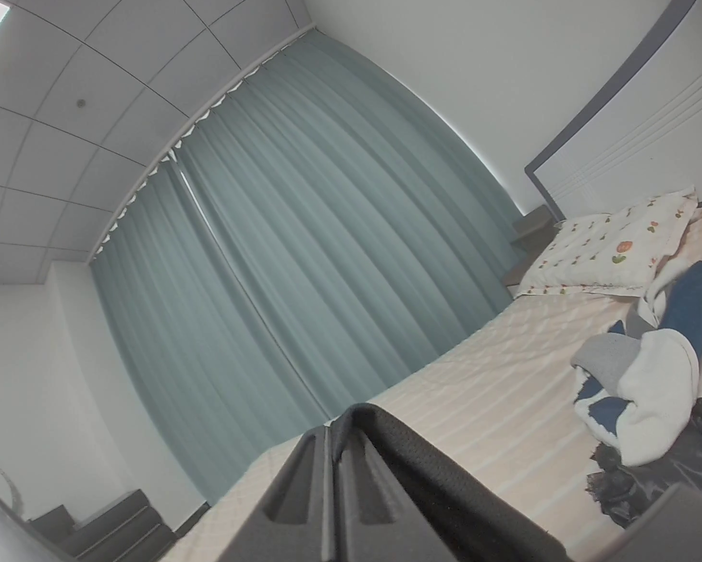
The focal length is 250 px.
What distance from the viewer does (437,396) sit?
0.740 meters

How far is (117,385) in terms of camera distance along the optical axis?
156.2 centimetres

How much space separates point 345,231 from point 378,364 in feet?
2.678

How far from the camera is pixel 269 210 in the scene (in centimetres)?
157.6

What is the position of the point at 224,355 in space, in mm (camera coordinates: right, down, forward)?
(-898, 522, 1583)

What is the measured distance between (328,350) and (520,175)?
4.819ft

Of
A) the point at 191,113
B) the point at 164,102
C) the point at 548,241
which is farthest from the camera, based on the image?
the point at 191,113

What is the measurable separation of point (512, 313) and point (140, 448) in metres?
2.811

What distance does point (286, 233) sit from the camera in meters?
1.551

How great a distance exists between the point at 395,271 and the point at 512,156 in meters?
0.893

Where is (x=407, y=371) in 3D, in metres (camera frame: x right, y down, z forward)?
(0.336, 0.526, 1.395)

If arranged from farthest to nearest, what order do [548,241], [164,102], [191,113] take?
[191,113]
[164,102]
[548,241]

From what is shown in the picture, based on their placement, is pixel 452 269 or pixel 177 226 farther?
pixel 177 226

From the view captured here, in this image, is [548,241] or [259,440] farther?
[259,440]

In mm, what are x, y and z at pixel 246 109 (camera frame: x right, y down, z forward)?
(-796, -1382, 1661)

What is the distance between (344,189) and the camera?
150.8 cm

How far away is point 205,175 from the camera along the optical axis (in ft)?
5.515

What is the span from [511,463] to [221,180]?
2.103 m

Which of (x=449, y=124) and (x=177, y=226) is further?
(x=177, y=226)

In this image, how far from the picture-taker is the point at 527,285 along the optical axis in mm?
955

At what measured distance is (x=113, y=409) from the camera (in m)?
1.398

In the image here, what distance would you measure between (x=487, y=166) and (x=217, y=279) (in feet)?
6.295

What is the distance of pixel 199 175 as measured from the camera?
1.690 m
